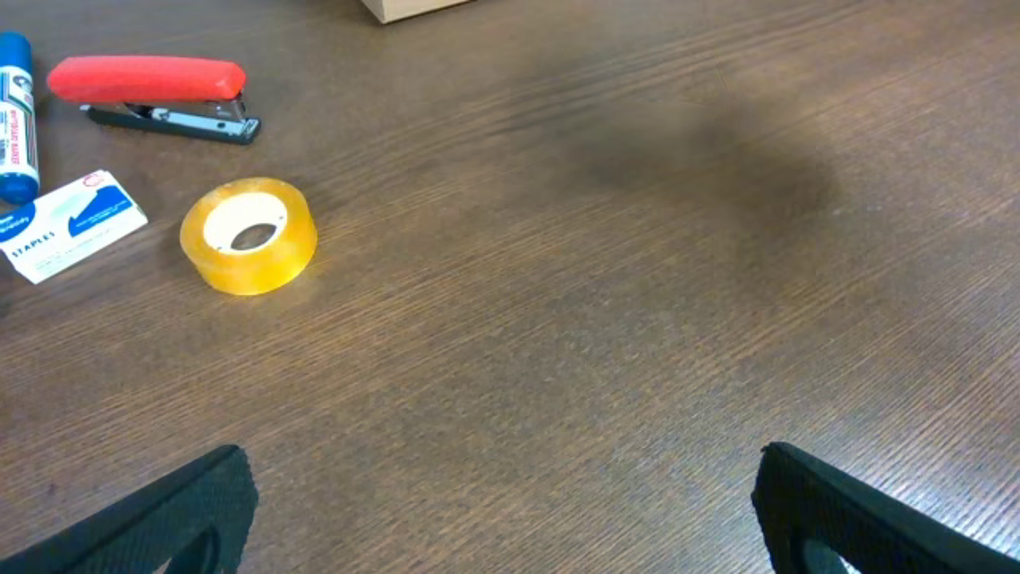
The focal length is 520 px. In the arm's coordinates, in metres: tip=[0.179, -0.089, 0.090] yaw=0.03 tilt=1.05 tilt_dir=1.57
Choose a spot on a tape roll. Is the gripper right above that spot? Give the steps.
Tape roll: pixel (252, 208)
Spot straight below the gripper: (490, 549)
Gap right in the image: about -0.117 m
Gap up in the image: about 0.141 m
Image right, in the arm's axes = (cos(yaw), sin(yaw)) = (cos(0.03), sin(0.03)) = (1.000, 0.030)
Image up, in the arm's axes = (-sin(yaw), cos(yaw)) = (-0.030, 1.000)
Move = gap right * image right + gap up * image up = -0.117 * (1.000, 0.030) + 0.141 * (-0.030, 1.000) = (-0.121, 0.137) m
Target = tip + move = (0.179, -0.089) + (-0.121, 0.137) = (0.058, 0.048) m
Length of the move = sqrt((-0.121)^2 + 0.137^2) = 0.183 m
Lined up (within 0.02 m)? 0.183 >= 0.02, so no
